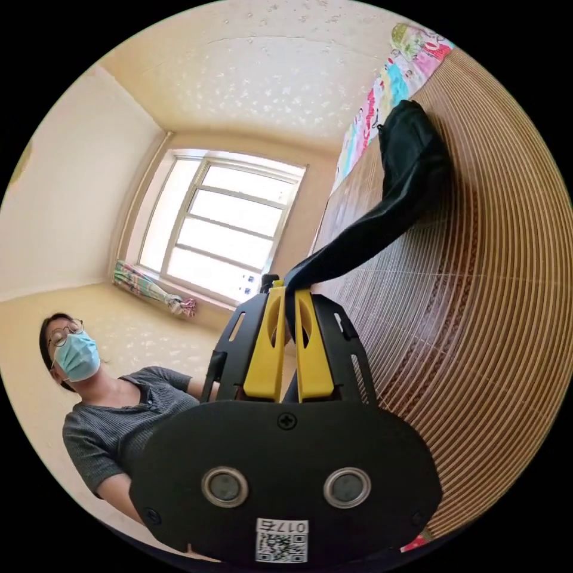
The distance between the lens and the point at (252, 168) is 1.6m.
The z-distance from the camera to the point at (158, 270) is 1.8m.
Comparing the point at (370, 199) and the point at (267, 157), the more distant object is the point at (267, 157).
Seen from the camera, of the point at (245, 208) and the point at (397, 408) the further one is the point at (245, 208).
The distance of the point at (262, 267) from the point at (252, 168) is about 1.2m.
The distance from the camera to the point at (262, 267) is 1.7m.
